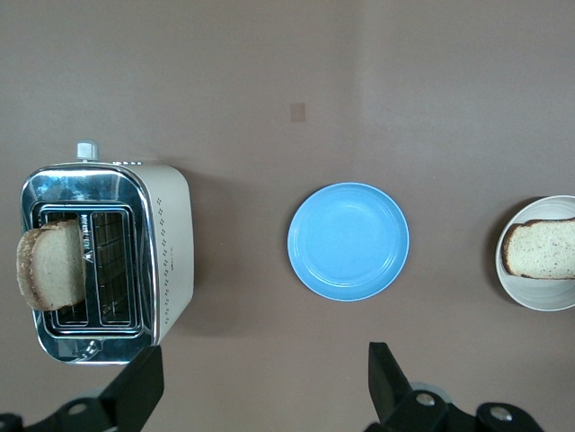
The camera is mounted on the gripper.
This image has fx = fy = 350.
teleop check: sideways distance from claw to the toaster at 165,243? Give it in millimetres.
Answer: Just about 150 millimetres left.
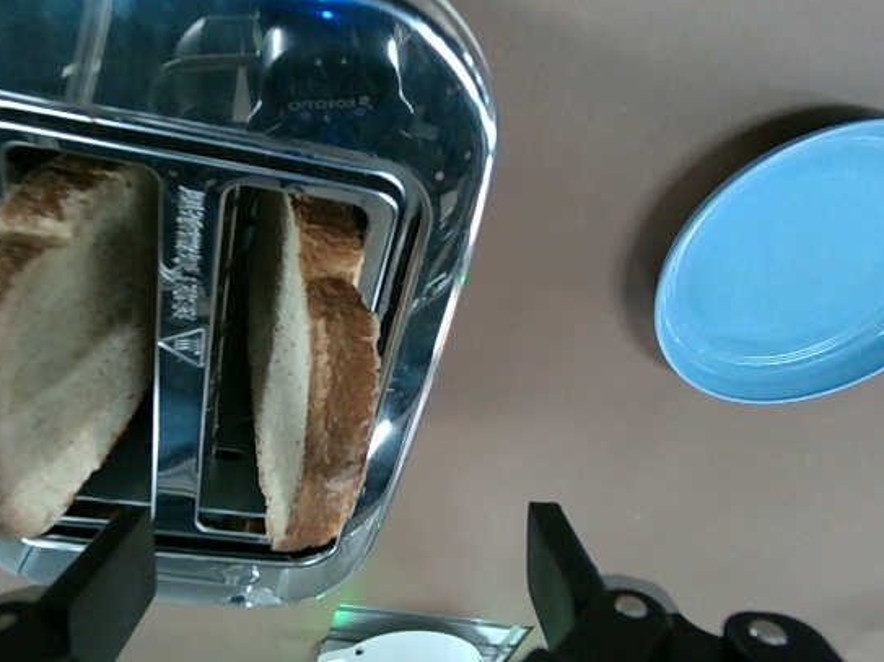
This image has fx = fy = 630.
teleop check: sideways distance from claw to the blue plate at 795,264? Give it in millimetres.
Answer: Just about 263 millimetres right.
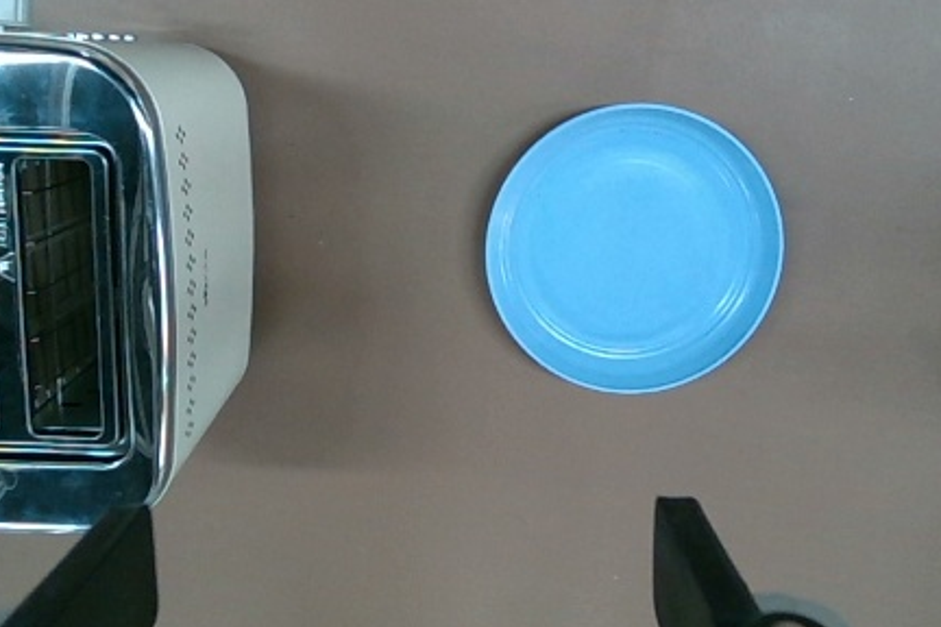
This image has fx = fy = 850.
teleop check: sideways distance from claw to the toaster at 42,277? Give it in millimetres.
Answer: Just about 199 millimetres left.
